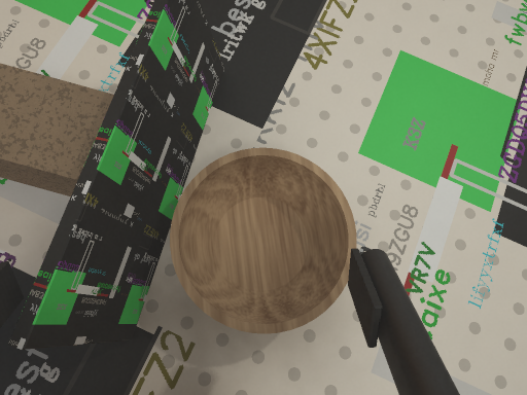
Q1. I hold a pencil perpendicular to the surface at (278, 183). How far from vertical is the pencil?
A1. 52 deg.

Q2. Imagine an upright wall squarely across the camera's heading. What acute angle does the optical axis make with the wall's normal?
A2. 74 deg.

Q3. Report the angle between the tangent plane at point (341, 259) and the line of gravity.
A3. 19 deg.

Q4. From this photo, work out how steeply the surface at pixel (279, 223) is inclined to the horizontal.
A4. 0 deg.

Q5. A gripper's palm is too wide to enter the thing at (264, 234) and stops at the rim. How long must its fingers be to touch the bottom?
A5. 24 mm.

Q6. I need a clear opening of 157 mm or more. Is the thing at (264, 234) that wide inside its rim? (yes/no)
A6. No.

